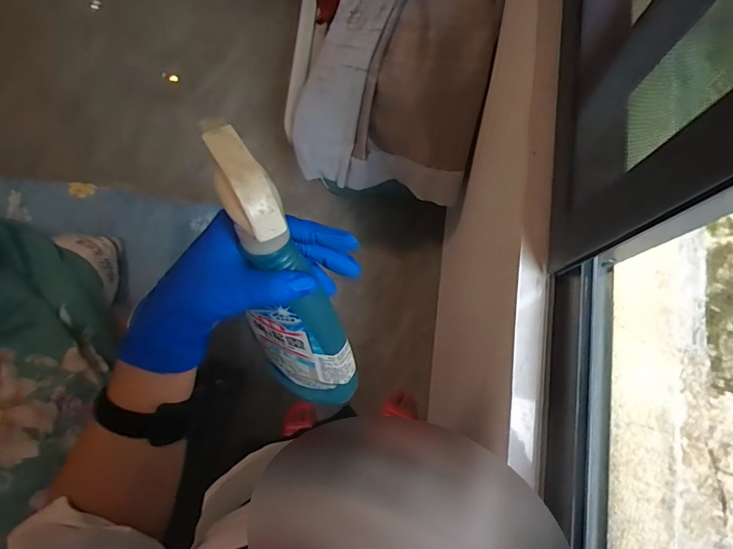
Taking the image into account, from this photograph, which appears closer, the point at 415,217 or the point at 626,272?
the point at 626,272

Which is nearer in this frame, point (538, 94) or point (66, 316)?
point (538, 94)

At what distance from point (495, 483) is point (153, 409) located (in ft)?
1.191

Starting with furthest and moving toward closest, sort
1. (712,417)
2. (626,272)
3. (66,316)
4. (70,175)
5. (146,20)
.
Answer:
(146,20)
(70,175)
(712,417)
(66,316)
(626,272)

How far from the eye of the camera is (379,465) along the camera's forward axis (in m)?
0.488

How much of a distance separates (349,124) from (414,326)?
0.618m

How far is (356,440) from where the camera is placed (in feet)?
1.594

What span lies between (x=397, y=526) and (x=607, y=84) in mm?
490

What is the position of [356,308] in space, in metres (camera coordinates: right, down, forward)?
(-0.032, 0.109, 1.447)

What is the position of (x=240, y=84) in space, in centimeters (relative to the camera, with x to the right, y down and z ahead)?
(-45.9, -69.7, 165.1)

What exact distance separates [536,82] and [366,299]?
0.963m

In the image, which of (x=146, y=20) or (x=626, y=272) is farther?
(x=146, y=20)

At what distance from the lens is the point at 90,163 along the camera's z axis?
1438 mm

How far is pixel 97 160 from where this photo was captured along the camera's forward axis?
1461 millimetres

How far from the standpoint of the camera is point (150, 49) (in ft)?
5.144

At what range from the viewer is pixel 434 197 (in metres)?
1.038

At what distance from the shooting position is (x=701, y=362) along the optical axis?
1094 mm

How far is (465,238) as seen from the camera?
3.646 ft

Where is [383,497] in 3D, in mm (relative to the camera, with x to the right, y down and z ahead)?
(19, 237, 477)

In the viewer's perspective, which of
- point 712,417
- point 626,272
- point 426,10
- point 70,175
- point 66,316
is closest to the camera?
point 626,272

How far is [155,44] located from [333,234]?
163.1cm

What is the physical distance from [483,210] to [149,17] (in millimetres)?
1376

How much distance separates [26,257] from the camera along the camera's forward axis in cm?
75.9
